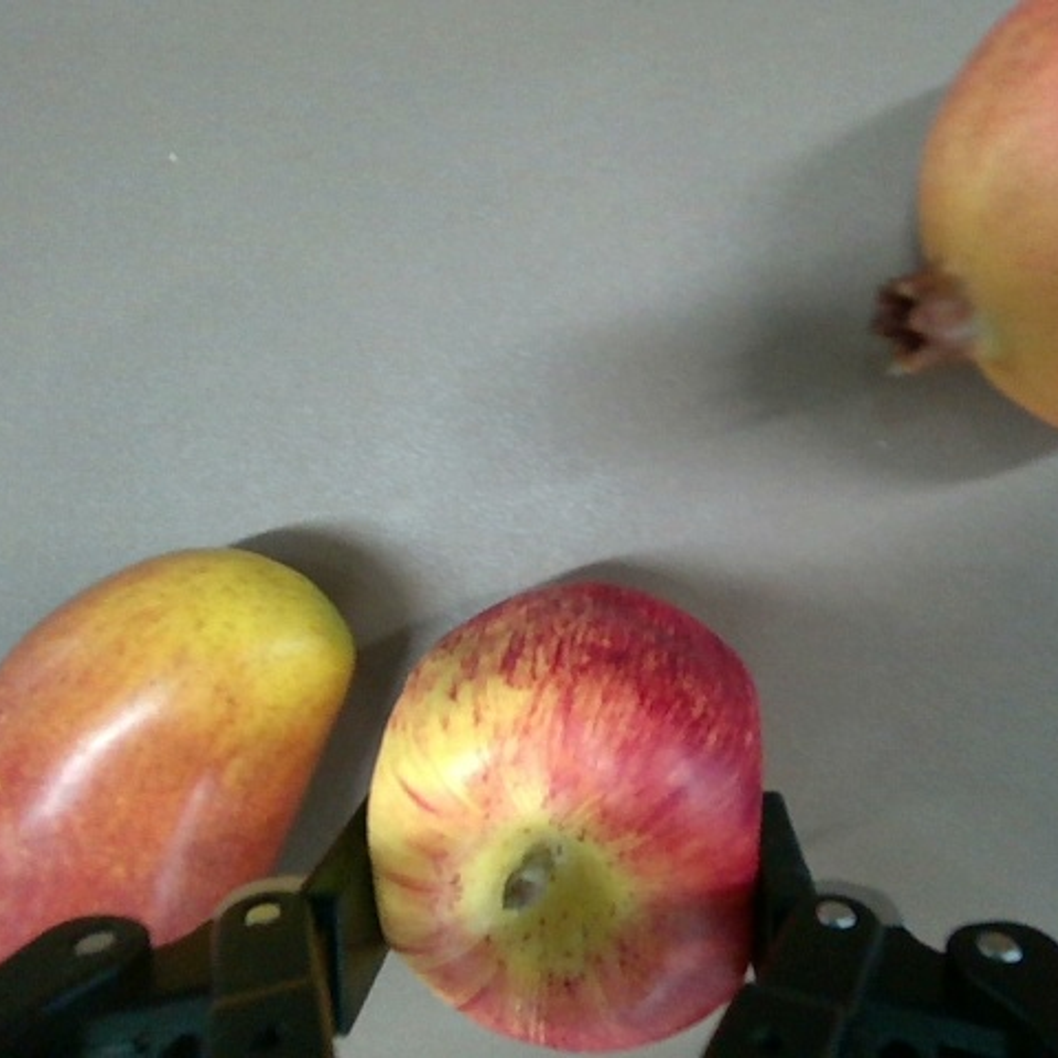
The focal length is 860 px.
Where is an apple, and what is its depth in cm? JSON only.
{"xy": [567, 781], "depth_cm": 12.3}
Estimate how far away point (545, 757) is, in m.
0.123
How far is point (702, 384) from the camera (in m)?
0.176
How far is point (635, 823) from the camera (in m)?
0.124
